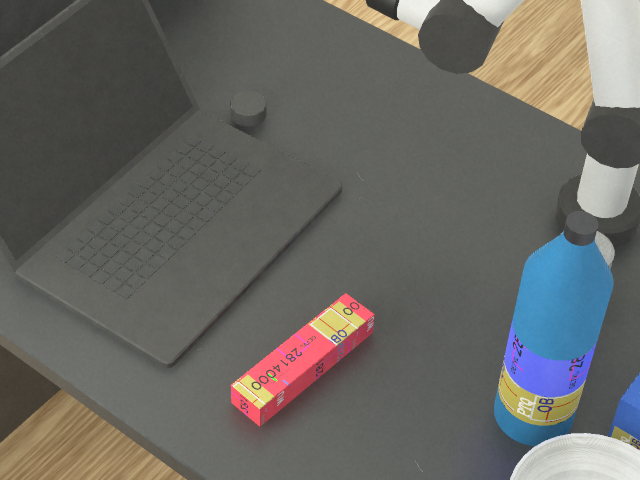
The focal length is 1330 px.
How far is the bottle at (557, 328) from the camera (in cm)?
129.9
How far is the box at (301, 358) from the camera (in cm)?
156.3
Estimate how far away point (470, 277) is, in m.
1.601
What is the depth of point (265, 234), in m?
1.622
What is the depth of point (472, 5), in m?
1.433
